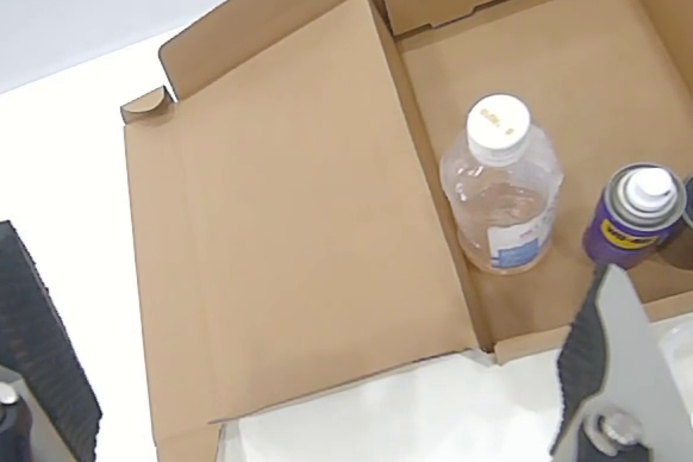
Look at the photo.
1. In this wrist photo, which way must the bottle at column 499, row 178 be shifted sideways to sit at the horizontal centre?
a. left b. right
a. left
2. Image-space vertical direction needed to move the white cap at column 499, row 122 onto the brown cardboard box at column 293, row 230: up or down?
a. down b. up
a. down
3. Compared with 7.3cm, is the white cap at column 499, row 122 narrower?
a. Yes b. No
a. Yes
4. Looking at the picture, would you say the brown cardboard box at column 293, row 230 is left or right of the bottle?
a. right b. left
b. left
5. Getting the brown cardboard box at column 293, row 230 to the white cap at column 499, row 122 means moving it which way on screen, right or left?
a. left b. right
b. right
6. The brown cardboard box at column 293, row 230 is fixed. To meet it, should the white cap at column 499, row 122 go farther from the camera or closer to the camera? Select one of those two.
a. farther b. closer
a. farther
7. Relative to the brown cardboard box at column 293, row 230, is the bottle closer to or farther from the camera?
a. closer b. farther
a. closer
